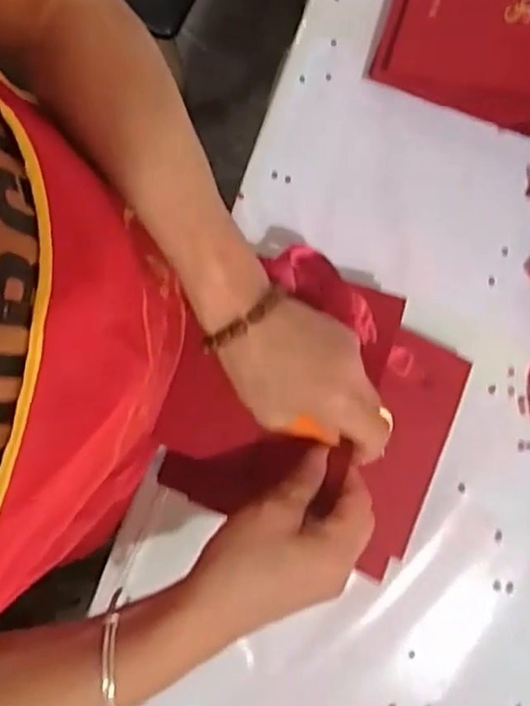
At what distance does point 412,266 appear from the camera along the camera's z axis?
47.2cm

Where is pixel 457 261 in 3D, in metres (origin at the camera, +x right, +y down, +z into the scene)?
(0.148, -0.074, 0.469)

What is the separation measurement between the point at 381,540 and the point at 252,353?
0.184 metres

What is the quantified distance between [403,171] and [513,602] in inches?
12.22

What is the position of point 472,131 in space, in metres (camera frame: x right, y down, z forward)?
(0.165, -0.176, 0.459)

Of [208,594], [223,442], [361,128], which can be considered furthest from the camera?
[361,128]

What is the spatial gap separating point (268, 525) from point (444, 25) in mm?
374

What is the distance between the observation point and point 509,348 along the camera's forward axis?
465 millimetres

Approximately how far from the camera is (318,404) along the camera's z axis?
0.338 metres

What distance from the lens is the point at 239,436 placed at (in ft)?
1.355

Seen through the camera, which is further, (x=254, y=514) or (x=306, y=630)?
(x=306, y=630)

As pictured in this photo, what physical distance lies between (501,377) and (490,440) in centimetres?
4.5

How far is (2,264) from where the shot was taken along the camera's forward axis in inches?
6.65

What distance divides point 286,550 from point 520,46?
0.367 metres

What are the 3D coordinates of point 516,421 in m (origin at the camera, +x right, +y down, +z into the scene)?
(0.181, 0.042, 0.467)

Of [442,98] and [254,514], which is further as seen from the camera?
[442,98]

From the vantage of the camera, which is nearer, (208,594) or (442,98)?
(208,594)

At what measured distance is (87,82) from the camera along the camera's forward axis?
0.260 meters

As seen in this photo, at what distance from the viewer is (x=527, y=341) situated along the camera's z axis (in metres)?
0.463

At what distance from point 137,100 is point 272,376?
16.0cm

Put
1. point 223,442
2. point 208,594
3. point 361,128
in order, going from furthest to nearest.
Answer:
point 361,128, point 223,442, point 208,594

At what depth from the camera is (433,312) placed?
18.53 inches

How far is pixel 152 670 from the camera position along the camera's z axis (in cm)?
33.8
